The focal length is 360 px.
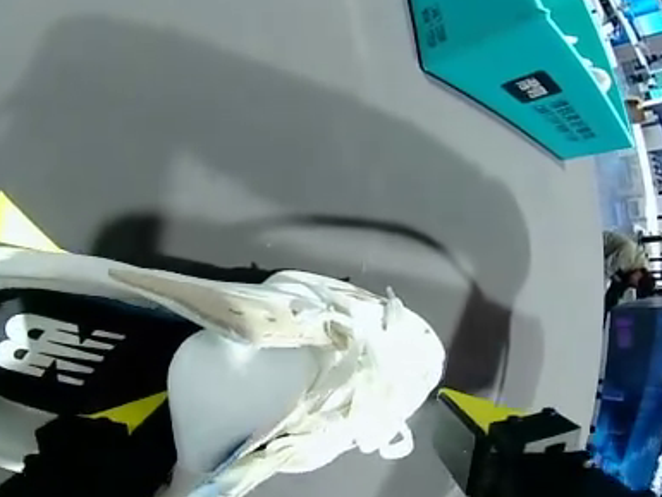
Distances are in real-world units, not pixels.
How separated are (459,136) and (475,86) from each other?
0.205 ft

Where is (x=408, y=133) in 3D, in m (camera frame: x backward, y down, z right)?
(-0.298, -0.099, 0.067)

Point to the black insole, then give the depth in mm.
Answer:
(45, 346), 114 mm

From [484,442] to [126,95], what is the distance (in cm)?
23.3

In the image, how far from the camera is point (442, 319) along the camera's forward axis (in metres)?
0.30

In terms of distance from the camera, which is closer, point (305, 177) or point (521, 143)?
point (305, 177)

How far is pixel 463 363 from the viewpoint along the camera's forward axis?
31.7 cm

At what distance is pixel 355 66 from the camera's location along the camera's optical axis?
274 millimetres

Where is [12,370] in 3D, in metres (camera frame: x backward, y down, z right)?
(-0.104, 0.050, -0.134)

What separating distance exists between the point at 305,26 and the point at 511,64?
0.20 meters

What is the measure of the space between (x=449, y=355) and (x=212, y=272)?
0.22 metres

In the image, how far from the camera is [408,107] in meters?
0.30

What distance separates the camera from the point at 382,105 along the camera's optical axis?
0.28 metres

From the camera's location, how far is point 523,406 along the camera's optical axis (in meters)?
0.39

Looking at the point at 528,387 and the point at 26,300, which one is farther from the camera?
the point at 528,387

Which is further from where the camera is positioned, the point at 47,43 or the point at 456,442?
the point at 47,43

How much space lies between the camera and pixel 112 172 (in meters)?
0.17

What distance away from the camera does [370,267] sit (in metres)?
0.26

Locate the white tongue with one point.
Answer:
(241, 398)
